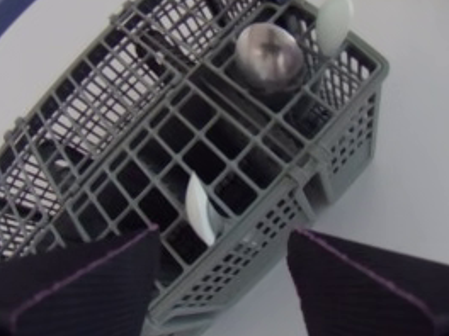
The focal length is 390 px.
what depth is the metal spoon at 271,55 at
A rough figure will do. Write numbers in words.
fifteen centimetres
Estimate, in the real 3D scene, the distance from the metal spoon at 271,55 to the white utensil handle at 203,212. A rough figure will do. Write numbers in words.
seven centimetres
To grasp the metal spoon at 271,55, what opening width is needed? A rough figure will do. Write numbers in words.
three centimetres
